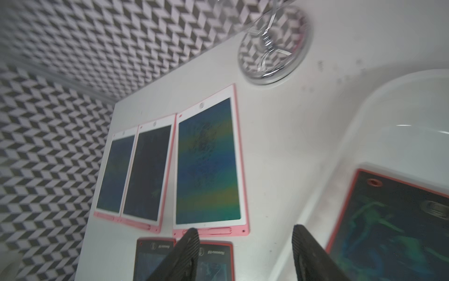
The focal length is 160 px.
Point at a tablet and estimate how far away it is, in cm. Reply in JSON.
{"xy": [211, 209], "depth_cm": 27.8}
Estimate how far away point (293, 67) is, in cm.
26.2
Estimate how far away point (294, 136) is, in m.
0.237
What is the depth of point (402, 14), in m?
0.203
